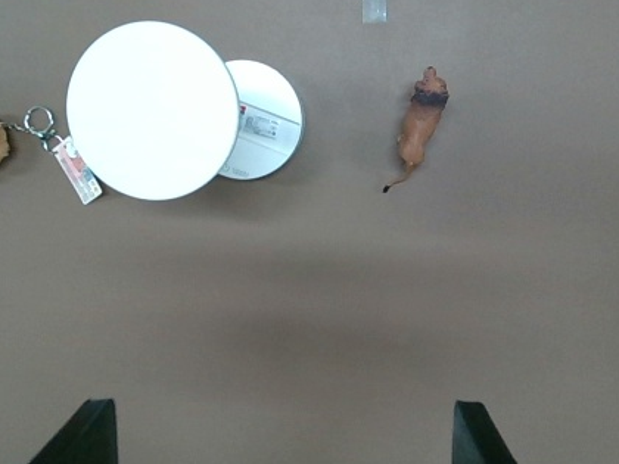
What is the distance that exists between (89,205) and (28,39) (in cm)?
18.4

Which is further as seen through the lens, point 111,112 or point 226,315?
point 226,315

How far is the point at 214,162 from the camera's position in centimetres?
37.8

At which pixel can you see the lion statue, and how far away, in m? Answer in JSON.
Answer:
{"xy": [419, 122], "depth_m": 0.531}

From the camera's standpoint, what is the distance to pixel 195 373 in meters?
0.65

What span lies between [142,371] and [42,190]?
0.23 metres

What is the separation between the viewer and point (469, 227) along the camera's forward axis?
0.60 m

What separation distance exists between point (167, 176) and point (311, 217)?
0.803 feet

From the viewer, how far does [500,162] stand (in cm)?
58.3

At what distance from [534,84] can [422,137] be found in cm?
13.8

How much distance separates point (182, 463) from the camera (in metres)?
0.67

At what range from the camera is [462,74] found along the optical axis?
0.57 metres

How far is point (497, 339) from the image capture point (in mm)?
617

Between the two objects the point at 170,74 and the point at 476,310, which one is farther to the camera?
the point at 476,310

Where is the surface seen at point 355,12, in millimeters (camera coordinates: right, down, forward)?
(47, -222, 564)

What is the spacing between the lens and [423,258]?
23.86 inches

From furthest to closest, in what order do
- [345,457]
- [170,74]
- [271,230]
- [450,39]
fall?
[345,457]
[271,230]
[450,39]
[170,74]

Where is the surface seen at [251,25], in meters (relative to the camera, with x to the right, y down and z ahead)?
(-0.059, -0.211, 0.573)
